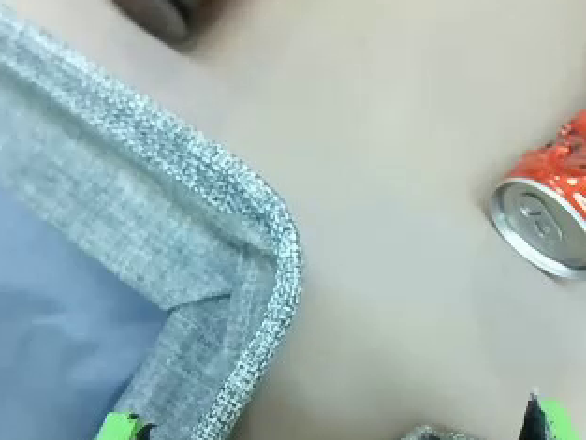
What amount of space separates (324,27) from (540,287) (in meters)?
0.145

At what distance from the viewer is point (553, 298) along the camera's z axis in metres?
0.278

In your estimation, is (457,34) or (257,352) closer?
(257,352)

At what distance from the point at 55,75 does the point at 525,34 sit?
21.3 centimetres

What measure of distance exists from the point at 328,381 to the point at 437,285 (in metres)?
0.059

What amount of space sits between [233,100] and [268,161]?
0.030m

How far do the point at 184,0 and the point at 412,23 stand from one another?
106 mm

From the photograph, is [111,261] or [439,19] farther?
[439,19]

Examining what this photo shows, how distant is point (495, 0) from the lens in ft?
0.975

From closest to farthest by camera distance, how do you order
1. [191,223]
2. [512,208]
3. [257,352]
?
[257,352], [191,223], [512,208]

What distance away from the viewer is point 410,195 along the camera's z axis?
0.910ft

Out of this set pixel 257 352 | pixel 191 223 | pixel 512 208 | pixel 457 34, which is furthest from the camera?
pixel 457 34

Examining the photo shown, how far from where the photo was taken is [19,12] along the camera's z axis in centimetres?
27.0

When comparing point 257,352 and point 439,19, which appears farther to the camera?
point 439,19

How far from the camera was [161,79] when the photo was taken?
27.3 cm

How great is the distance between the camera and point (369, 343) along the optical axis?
26.6 centimetres

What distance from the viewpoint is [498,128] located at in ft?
0.941

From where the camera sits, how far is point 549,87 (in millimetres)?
293

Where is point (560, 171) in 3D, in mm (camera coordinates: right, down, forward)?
(100, -19, 241)

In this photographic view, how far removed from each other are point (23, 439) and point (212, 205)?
0.413 ft

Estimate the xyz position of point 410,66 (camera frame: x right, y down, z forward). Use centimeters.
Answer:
(5.1, -6.7, 28.7)

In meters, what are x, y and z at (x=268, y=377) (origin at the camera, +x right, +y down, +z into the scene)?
(-0.010, 0.061, 0.259)

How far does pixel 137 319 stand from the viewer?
24.8 cm
